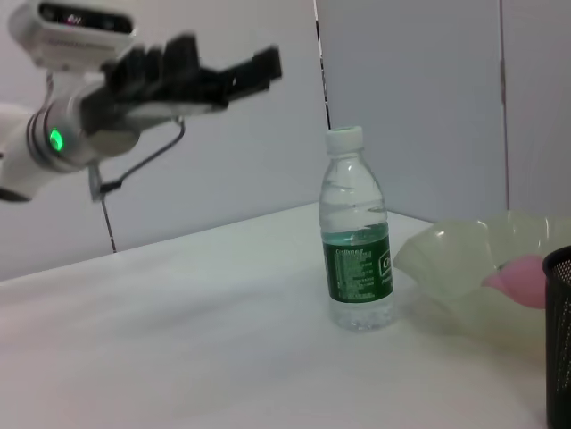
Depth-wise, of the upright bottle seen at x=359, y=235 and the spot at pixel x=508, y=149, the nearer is the upright bottle seen at x=359, y=235.
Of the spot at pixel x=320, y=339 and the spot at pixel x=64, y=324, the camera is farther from the spot at pixel x=64, y=324.
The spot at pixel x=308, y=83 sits 0.923m from the camera.
